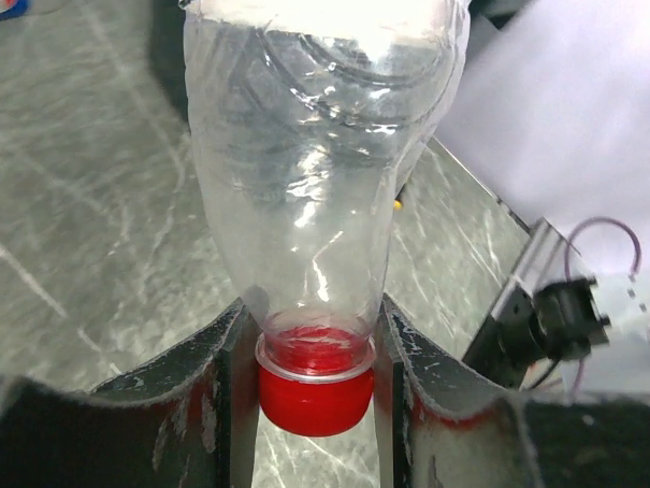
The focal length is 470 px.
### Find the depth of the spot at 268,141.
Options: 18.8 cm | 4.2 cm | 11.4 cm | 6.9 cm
11.4 cm

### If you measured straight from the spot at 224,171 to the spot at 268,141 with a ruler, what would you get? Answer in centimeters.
1.4 cm

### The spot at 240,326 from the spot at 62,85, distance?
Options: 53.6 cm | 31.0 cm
53.6 cm

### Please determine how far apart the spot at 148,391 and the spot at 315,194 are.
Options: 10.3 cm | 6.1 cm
6.1 cm

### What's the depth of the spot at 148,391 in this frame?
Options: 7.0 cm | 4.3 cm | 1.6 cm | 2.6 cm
7.0 cm

